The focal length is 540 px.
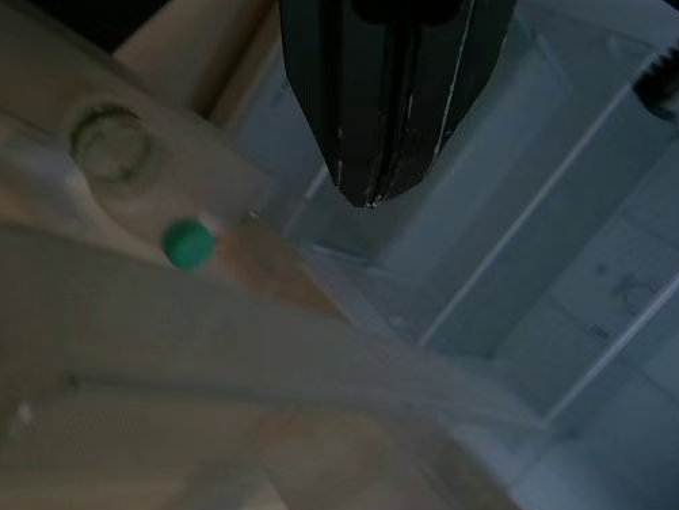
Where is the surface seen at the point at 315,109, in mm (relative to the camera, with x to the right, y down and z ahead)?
(-4, -23, 84)

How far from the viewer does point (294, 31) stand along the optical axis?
0.240 feet

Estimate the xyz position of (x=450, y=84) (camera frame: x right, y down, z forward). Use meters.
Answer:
(0.016, -0.024, 0.077)

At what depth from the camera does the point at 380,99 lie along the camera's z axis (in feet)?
0.26

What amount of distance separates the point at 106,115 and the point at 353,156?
32.8cm

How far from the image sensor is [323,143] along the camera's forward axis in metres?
0.09

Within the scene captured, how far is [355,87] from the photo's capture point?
7.7 cm

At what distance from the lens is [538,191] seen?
663mm

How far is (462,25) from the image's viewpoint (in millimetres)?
70

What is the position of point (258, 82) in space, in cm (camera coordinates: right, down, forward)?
(-12.2, -25.7, 80.2)

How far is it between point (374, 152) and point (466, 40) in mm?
23

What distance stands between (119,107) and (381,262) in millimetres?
546

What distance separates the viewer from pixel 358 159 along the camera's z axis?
90 mm

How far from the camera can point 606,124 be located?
0.63 m

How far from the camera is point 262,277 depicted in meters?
0.56
